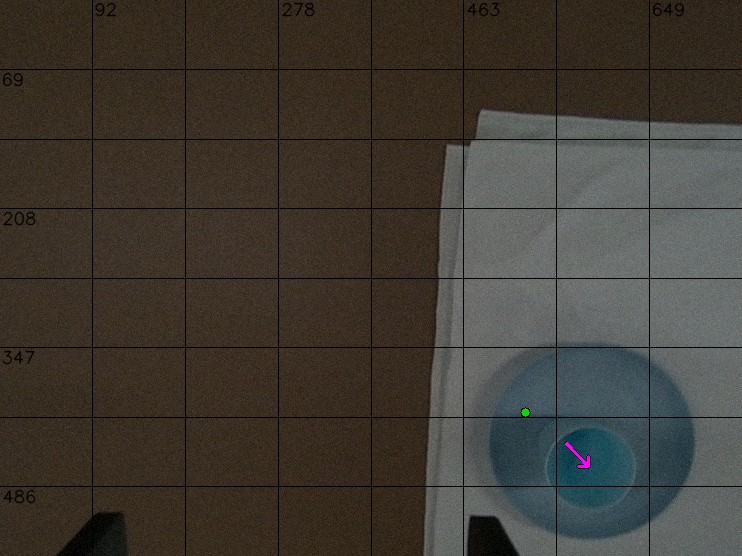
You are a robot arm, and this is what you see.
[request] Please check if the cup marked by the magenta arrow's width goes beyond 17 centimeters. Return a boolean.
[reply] false
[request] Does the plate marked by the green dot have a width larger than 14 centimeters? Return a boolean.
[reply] true
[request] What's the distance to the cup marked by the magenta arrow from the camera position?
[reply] 56.4 centimeters.
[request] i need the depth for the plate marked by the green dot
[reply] Approximately 59.1 centimeters.
